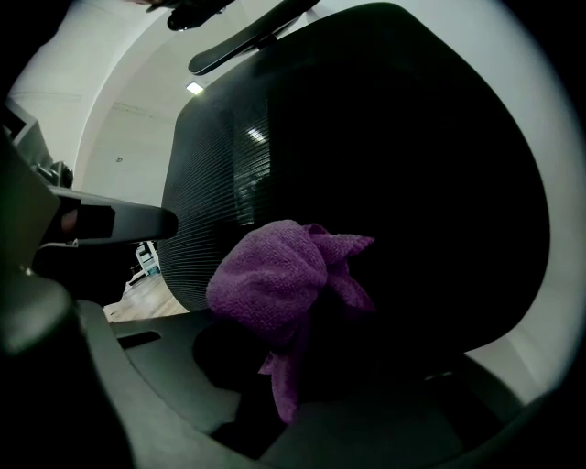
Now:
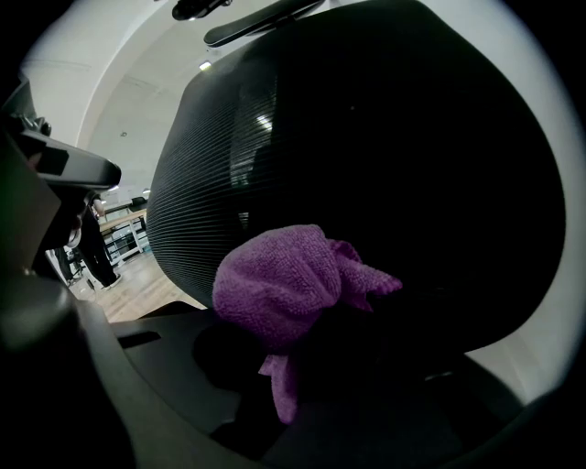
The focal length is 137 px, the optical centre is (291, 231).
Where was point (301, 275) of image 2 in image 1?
moved
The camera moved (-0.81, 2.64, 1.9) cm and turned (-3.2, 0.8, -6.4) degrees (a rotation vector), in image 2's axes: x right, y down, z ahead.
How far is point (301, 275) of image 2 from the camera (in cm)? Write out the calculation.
In image 1: it moved, so can't triangulate
Depth ≈ 7.7 cm
